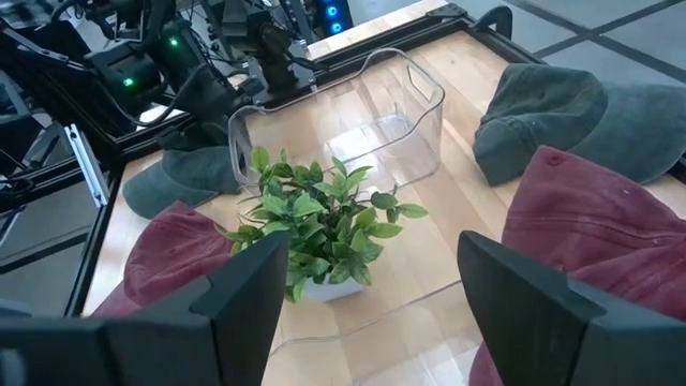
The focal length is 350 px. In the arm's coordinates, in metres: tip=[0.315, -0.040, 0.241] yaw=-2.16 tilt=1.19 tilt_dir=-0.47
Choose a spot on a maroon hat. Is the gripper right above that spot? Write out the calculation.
Maroon hat: pixel (600, 216)
Spot straight below the gripper: below the image
Gap right in the image ≈ 0.104 m
Gap up in the image ≈ 0.054 m
Image right, in the arm's axes = (cos(yaw), sin(yaw)) = (cos(-2.16), sin(-2.16)) = (-0.556, -0.831)
Image up, in the arm's axes = (-sin(yaw), cos(yaw)) = (0.831, -0.556)
Move = gap right × image right + gap up × image up = 0.104 × (-0.556, -0.831) + 0.054 × (0.831, -0.556) = (-0.013, -0.116) m
Goal = tip + move = (0.315, -0.040) + (-0.013, -0.116) = (0.302, -0.156) m
Distance to move = √((-0.013)² + (-0.116)²) = 0.117 m
Lined up (within 0.02 m)? 0.117 ≥ 0.02, so no
